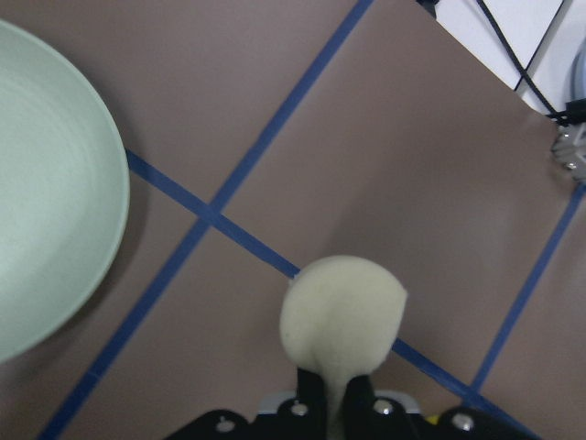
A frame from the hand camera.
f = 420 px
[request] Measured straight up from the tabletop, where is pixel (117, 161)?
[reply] Approx. 1.0 in.
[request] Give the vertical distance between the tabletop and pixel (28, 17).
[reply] Approx. 0.0 in.
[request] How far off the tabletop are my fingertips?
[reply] Approx. 5.0 in.
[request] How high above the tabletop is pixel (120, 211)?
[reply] Approx. 1.0 in.
